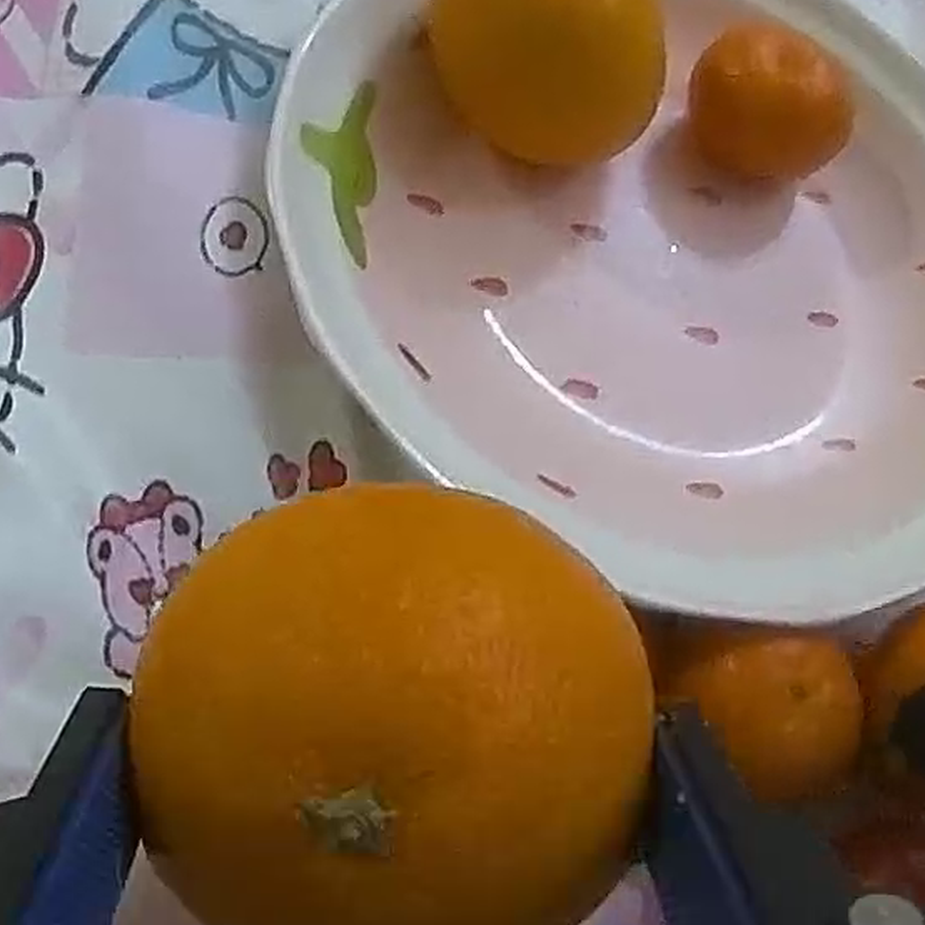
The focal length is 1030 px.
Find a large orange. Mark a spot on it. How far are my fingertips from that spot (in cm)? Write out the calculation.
Where the fingertips would meet: at (384, 725), depth ≈ 13.1 cm
Large orange: at (384, 698), depth ≈ 9.6 cm
Ahead = object depth - fingertip depth = 9.6 - 13.1 = -3.5 cm
Right of the fingertips ≈ 0.0 cm
Down from the fingertips ≈ -1.2 cm
Distance = sqrt(ahead^2 + right^2 + down^2) = sqrt((-3.5)^2 + 0.0^2 + (-1.2)^2) = 3.7 cm
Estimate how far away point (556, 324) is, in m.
0.232
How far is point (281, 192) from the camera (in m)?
0.204
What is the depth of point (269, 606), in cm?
10.1
